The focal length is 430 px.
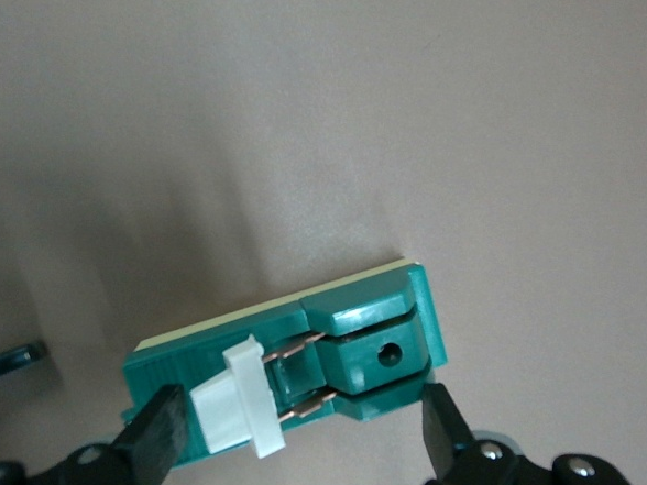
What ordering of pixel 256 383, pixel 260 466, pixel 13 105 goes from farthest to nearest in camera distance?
pixel 260 466, pixel 13 105, pixel 256 383

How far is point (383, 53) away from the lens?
18.8 centimetres

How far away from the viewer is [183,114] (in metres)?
0.175

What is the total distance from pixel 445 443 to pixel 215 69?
16.1cm

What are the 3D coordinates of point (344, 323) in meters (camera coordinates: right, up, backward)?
(0.007, -0.028, -0.144)

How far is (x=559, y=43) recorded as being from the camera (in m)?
0.203

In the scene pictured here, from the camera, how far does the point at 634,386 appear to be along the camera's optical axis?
221mm

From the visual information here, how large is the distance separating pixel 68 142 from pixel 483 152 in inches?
7.00

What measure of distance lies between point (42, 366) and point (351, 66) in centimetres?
17.8

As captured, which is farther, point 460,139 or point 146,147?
point 460,139

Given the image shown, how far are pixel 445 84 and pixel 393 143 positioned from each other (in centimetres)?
3.7

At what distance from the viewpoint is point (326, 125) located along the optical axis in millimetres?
185

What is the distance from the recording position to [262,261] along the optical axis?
0.183m

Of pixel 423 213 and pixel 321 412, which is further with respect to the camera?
pixel 423 213

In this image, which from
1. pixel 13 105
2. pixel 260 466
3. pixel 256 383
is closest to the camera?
pixel 256 383

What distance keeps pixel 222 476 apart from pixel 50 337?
0.093 meters

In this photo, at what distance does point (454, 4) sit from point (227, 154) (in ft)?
0.407

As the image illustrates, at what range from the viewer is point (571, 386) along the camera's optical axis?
0.702 ft

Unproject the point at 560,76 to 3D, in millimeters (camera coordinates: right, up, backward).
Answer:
(115, 81, -204)

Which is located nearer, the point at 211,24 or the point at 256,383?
the point at 256,383

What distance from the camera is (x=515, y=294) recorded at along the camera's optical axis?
0.675 ft

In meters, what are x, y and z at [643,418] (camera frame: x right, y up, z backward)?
(0.172, -0.095, -0.223)

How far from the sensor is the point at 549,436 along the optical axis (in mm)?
213
